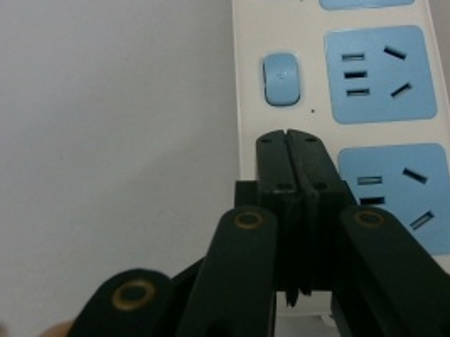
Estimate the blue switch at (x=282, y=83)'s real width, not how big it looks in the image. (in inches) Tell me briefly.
Looks like 0.5 inches.
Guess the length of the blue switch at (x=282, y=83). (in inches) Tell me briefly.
Best guess, 0.7 inches.
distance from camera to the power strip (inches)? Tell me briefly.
4.9 inches or so.
